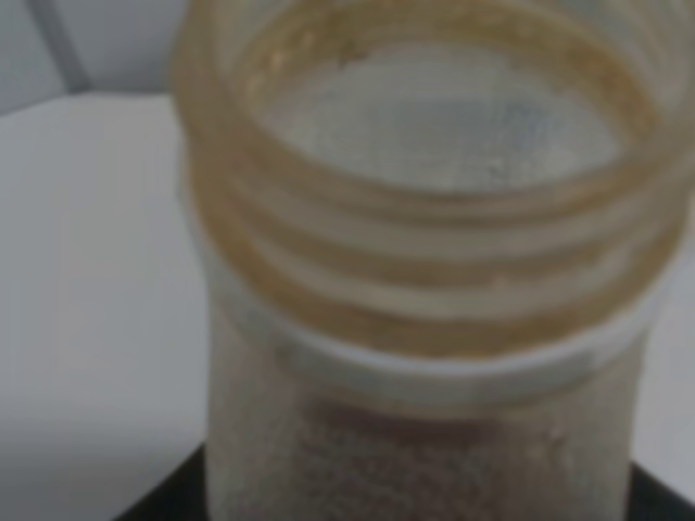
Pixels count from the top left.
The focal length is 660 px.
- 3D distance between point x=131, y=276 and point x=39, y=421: 0.054 metres
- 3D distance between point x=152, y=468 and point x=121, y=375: 0.031 metres
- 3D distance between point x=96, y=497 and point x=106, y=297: 0.064 metres
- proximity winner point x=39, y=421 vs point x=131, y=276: point x=39, y=421
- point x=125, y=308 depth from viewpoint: 0.215 metres
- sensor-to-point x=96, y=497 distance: 0.181 metres
